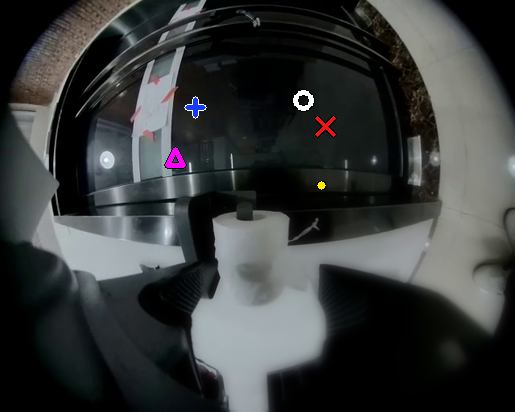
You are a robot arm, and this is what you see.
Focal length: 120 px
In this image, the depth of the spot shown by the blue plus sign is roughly 38.5 cm.
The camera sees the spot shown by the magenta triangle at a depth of 42.4 cm.
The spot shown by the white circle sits 38.3 cm from the camera.
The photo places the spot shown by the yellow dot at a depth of 45.4 cm.
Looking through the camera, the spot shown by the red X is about 40.6 cm away.
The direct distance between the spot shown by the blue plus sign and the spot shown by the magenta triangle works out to 21.9 cm.
